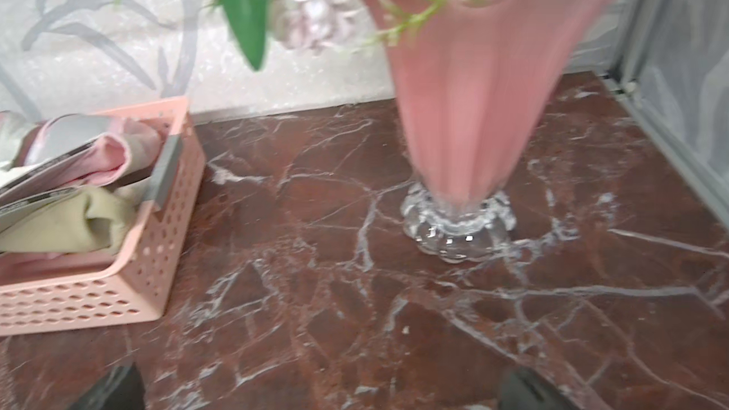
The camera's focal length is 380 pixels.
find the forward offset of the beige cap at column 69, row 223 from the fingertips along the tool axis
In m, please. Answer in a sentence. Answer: The beige cap at column 69, row 223 is 0.169 metres ahead.
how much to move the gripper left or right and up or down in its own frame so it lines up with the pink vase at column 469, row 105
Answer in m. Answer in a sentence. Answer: The gripper should go 0.081 metres to the right and 0.023 metres up.
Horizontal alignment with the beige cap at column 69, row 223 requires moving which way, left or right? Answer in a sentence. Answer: For the beige cap at column 69, row 223, it's left.
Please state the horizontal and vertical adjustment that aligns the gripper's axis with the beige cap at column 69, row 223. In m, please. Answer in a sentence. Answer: Aligning the claw with the beige cap at column 69, row 223 in the gripper's frame takes 0.186 metres to the left and 0.073 metres down.
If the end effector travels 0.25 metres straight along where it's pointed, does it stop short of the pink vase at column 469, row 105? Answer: No
